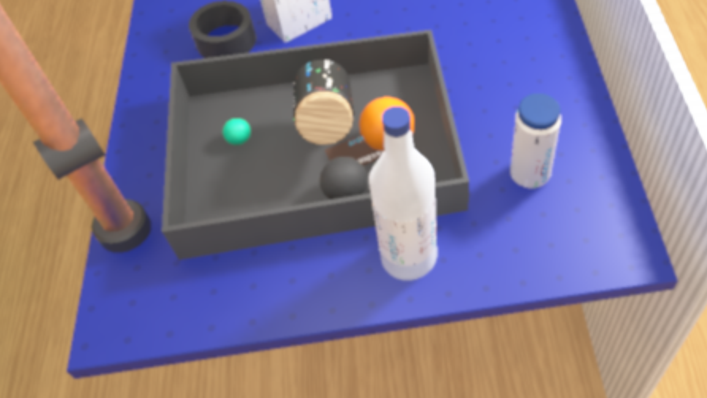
Looking through the camera, the jar @ (322, 102) is about 1008mm away.
In this image, the depth of the bottle @ (403, 200) is roughly 851mm.
The spot at pixel (281, 119) is at a depth of 1183mm.
Measured from the camera, the spot at pixel (584, 218) is 1028mm away.
In this image, the depth of the spot at pixel (327, 13) is roughly 1289mm.
From where the picture was taken, the spot at pixel (316, 184) is about 1108mm away.
The photo places the spot at pixel (243, 78) at a depth of 1205mm.
The distance from the camera to the spot at pixel (170, 122) is 1107mm.
